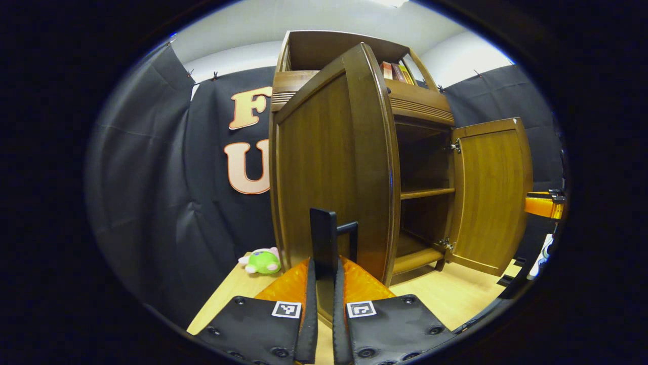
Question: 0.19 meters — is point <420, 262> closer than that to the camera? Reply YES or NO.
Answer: NO

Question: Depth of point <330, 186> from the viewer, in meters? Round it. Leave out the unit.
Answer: 0.19

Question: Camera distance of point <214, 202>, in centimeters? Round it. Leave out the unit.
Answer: 82

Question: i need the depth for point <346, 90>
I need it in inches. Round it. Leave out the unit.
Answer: 6

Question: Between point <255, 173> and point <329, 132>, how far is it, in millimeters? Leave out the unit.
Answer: 766

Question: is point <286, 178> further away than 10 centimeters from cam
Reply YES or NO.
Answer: YES

